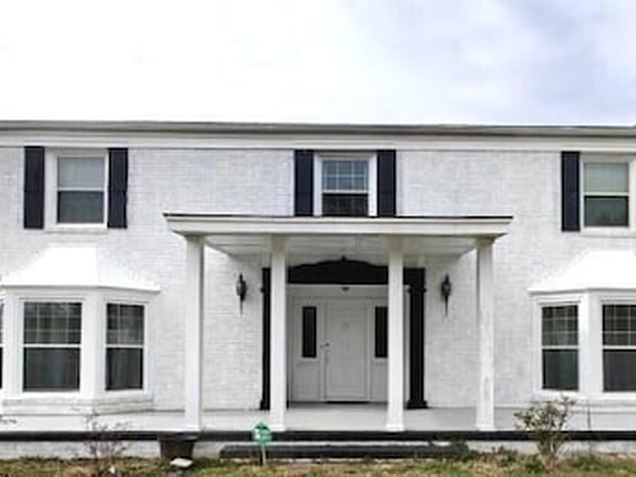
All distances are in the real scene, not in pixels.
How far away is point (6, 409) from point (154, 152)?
14.5 feet

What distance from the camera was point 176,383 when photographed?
49.2 ft

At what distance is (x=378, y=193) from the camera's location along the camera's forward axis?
1515cm

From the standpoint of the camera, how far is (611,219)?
15382 millimetres

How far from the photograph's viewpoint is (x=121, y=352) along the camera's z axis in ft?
47.4

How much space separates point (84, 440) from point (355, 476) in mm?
3205

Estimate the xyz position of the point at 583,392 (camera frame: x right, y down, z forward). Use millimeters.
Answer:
(3964, 2306, 14387)

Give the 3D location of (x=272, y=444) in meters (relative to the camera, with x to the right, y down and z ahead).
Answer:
(-0.52, 2.36, 11.10)

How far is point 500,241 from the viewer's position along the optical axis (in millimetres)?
15234

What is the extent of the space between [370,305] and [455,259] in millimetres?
1590

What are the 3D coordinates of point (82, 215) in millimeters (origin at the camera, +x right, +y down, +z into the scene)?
(-3688, -362, 15207)

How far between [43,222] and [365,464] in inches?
278

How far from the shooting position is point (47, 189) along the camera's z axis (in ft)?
49.5

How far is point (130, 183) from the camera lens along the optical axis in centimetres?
1511

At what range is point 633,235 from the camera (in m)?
15.2

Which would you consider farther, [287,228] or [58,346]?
[58,346]

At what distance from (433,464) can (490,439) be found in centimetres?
116

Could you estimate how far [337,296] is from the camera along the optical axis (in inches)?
610

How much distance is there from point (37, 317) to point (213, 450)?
4148 millimetres

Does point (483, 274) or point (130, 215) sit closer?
point (483, 274)
